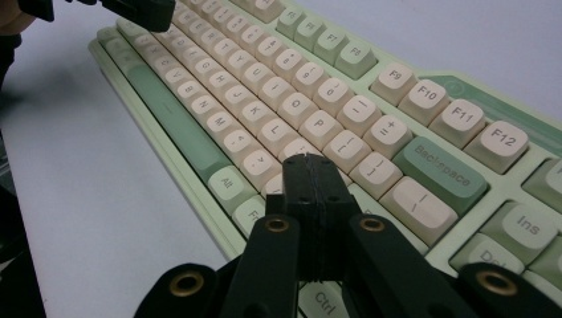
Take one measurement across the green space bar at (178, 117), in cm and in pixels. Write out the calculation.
Real size ≈ 1.7 cm
Edges: (165, 129), (186, 111)
Size in the image = √((186 - 165)² + (129 - 111)²) = 28 px
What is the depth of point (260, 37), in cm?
19.1
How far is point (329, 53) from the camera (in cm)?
17.2
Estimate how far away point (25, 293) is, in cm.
25.4
